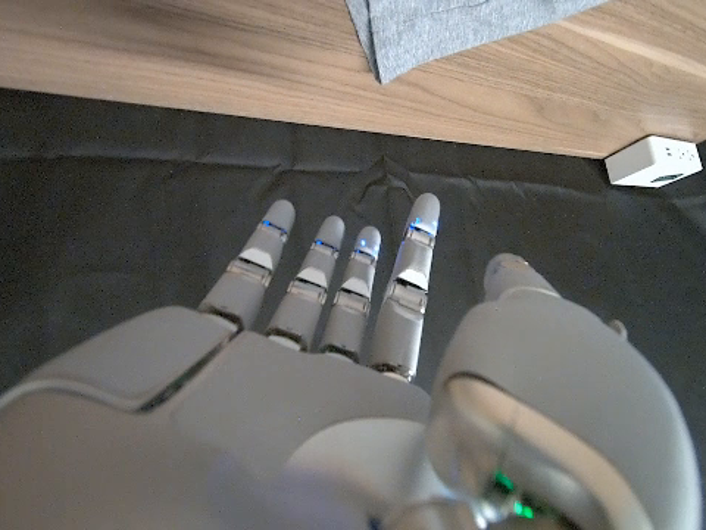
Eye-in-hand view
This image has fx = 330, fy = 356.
What's the distance to pixel 16,53 from the camera position in cm? Leave out the unit.
25.2
What's the distance to pixel 103,41 from the camera position in cm? Leave out the unit.
25.1
What's the distance to pixel 197,270 from the camera position in cm? Leave out the unit.
29.6
